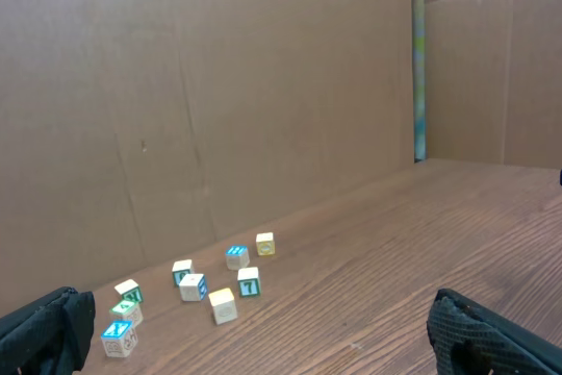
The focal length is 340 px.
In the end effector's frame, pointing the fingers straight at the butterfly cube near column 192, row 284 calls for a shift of 8.4 centimeters to the left and 28.1 centimeters down.
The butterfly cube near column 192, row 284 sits 43.5 centimeters from the gripper's fingertips.
